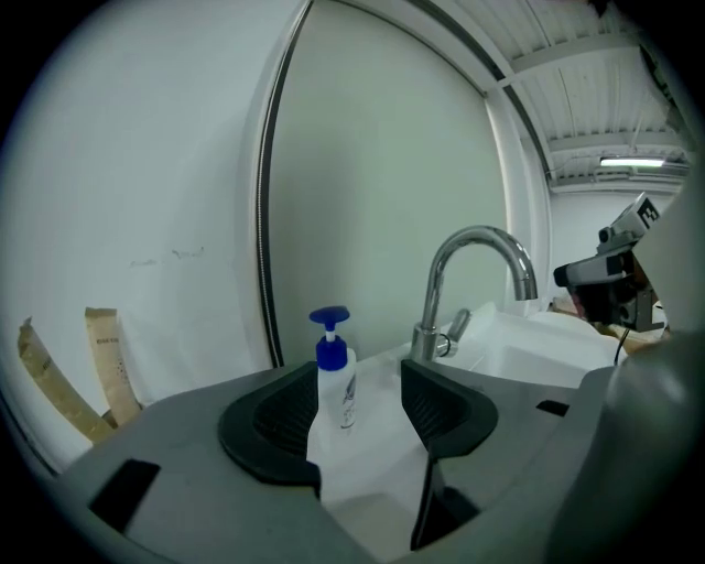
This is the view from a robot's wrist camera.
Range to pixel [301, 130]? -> 308 mm.
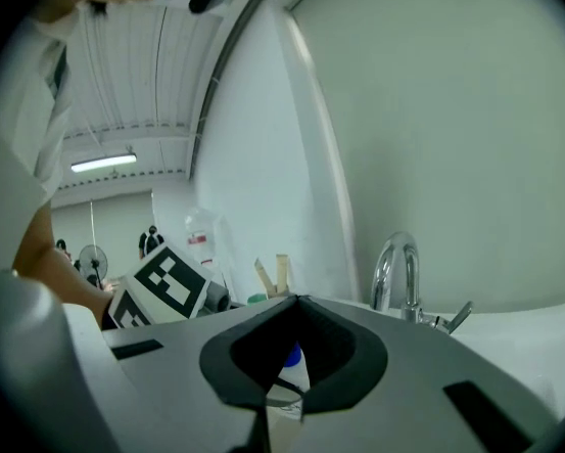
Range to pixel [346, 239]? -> 532 mm.
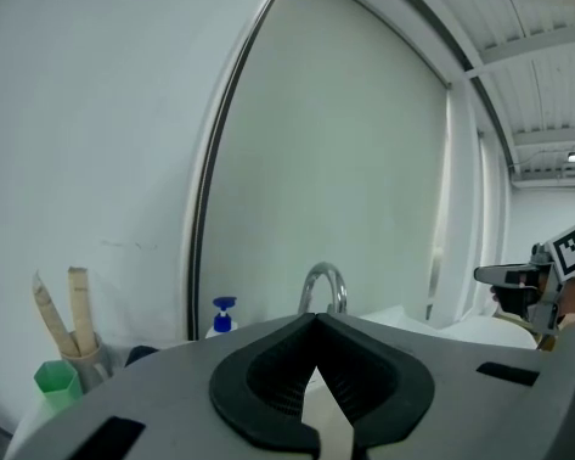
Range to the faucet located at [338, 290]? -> 267 mm.
